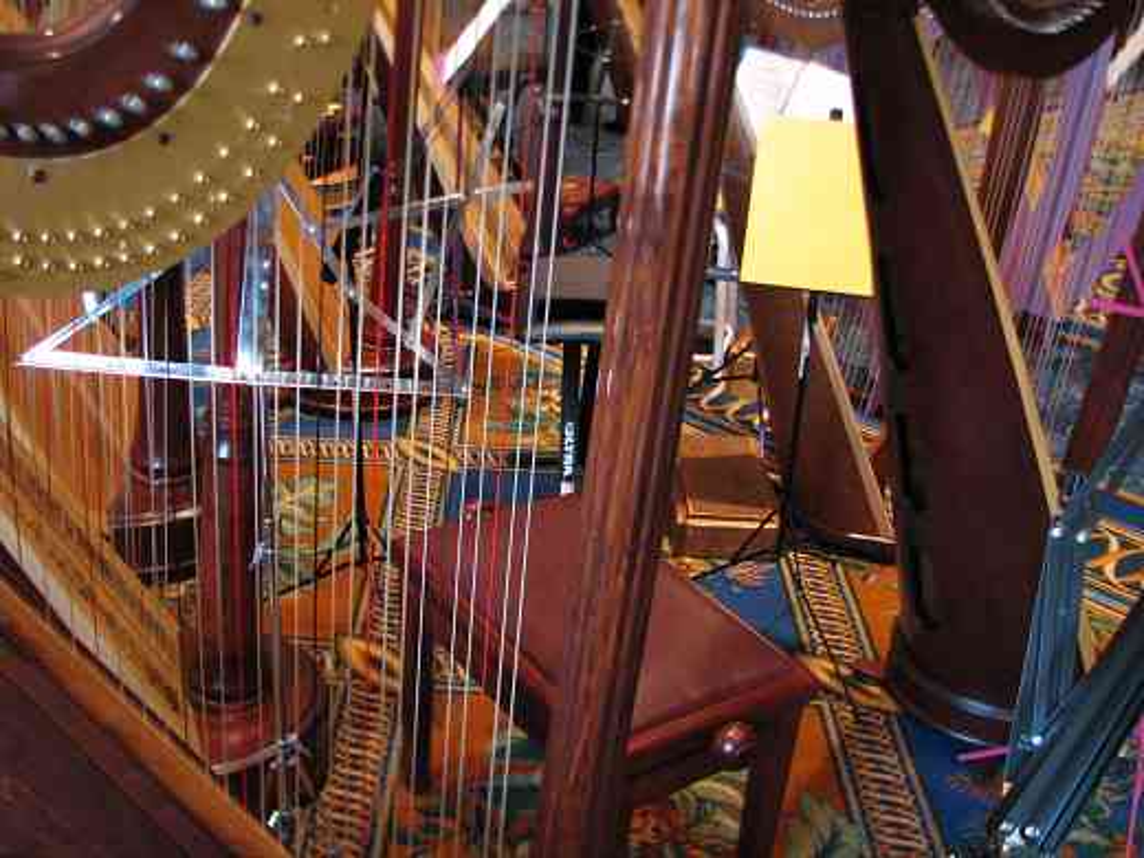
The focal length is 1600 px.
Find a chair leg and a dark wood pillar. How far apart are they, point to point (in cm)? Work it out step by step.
Chair leg: at (419, 702), depth ≈ 226.7 cm
Dark wood pillar: at (159, 449), depth ≈ 280.8 cm
Gap across the image ≈ 61.6 cm
Depth gap = 280.8 - 226.7 = 54.1 cm
Total distance = √(gap across the image² + depth gap²) = √(61.6² + 54.1²) = 82.0 cm
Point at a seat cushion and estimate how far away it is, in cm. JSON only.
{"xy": [548, 566], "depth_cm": 216.6}
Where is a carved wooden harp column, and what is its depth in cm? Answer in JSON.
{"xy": [232, 579], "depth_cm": 223.1}
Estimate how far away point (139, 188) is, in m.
1.379
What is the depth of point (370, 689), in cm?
269.6
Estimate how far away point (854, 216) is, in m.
2.408
